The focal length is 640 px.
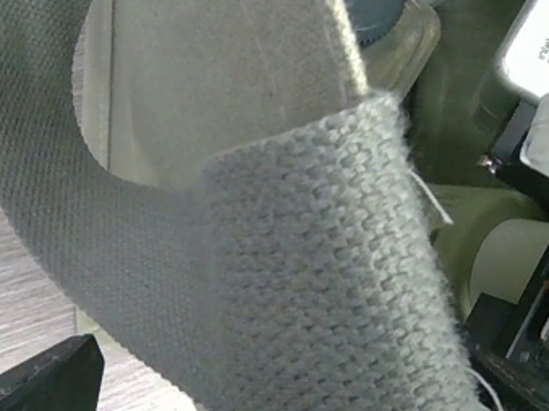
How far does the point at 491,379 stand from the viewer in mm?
122

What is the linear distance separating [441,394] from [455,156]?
0.289 m

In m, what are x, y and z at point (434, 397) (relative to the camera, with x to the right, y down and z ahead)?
(0.017, 0.021, 0.066)

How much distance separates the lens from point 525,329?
16.3cm

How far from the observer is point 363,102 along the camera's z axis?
65mm

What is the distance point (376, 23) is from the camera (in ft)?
0.605

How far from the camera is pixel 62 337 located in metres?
0.322

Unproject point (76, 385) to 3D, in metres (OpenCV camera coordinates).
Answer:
(-0.042, 0.038, 0.131)

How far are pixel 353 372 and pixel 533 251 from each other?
18.1cm

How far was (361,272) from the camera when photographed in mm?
65

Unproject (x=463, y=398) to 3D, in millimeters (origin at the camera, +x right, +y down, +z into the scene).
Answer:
(21, 21, 67)

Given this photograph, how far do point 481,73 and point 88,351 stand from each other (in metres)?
0.266

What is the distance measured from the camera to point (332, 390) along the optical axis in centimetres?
6.9

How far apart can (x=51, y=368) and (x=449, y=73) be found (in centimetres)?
28.9

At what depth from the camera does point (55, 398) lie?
0.119m

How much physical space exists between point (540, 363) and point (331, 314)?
0.122m

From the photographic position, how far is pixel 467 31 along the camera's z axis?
13.60 inches
